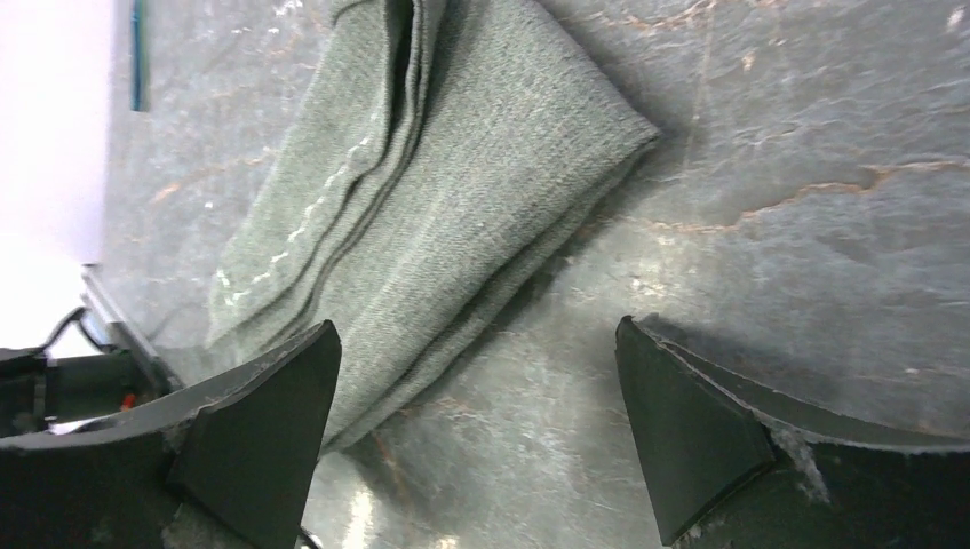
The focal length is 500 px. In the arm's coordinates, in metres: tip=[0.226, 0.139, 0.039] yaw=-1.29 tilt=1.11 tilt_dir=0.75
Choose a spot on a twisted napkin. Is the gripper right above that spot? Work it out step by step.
Twisted napkin: at (466, 136)
Going straight down, the gripper lands at: (543, 326)
Error right in the image: about -0.025 m
Error up in the image: about 0.070 m
Image right, in the arm's axes = (cos(yaw), sin(yaw)) = (cos(-1.29), sin(-1.29)) = (0.277, -0.961)
Image up, in the arm's axes = (-sin(yaw), cos(yaw)) = (0.961, 0.277)
Move = error right * image right + error up * image up = -0.025 * (0.277, -0.961) + 0.070 * (0.961, 0.277) = (0.060, 0.043) m
Target = tip + move = (0.226, 0.139) + (0.060, 0.043) = (0.286, 0.182) m
Length of the move = sqrt(0.060^2 + 0.043^2) = 0.074 m
Lined up (within 0.02 m)? 0.074 >= 0.02, so no
